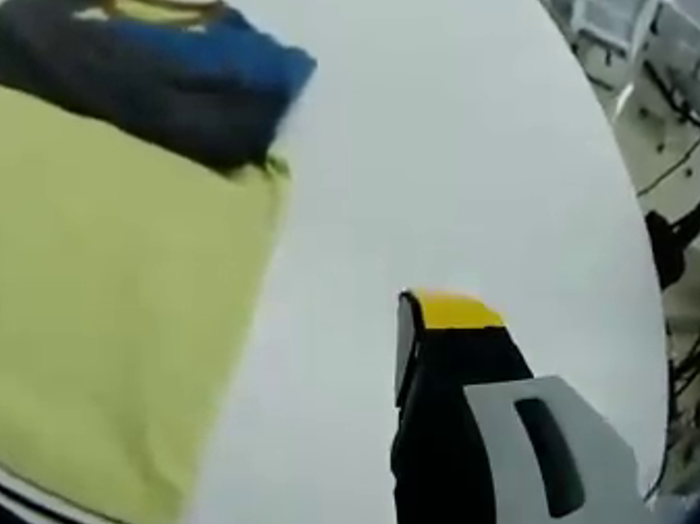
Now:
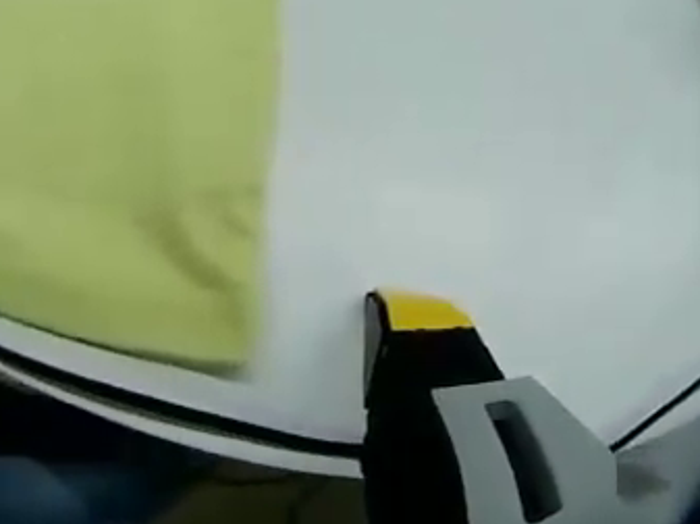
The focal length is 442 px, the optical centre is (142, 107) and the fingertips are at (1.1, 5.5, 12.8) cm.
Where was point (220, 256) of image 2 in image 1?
[168, 473]
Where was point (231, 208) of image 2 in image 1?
[182, 442]
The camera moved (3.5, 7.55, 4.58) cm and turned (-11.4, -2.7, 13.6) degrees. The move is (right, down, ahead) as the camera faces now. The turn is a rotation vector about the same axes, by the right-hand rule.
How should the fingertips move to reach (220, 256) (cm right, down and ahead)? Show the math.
In image 1: (168, 473)
Lens distortion: too large to triangulate
Depth ~ 12.9 cm
Right of the camera ~ 2.4 cm
Down from the camera ~ 4.6 cm
From the fingertips = (right, down, depth) - fingertips = (2.4, 4.6, 12.9) - (1.1, 5.5, 12.8) = (1.3, -0.9, 0.1) cm
Between the fingers? yes
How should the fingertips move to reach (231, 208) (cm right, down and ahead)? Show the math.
In image 1: (182, 442)
Lens distortion: too large to triangulate
Depth ~ 13.8 cm
Right of the camera ~ 2.9 cm
Down from the camera ~ 3.3 cm
From the fingertips = (right, down, depth) - fingertips = (2.9, 3.3, 13.8) - (1.1, 5.5, 12.8) = (1.8, -2.2, 1.0) cm
Between the fingers? no
